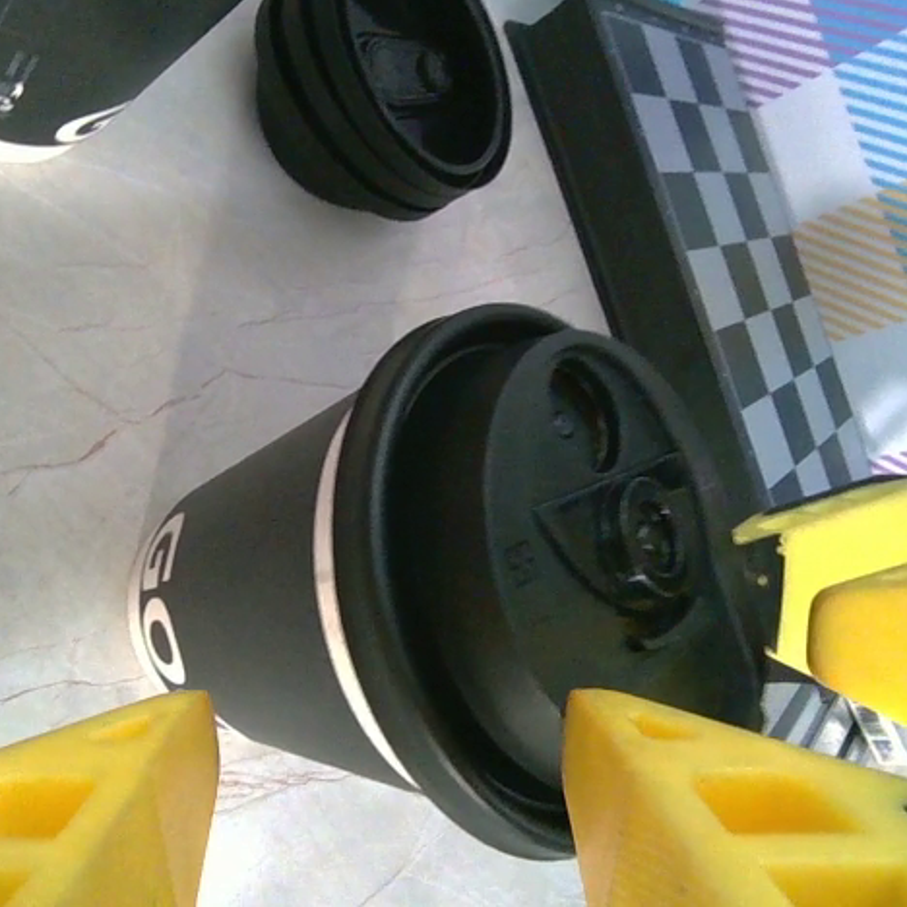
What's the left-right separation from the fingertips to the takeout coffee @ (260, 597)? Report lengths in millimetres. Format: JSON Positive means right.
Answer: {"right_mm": -21}
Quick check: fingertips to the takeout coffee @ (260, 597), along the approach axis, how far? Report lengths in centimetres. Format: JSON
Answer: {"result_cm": 3.5}
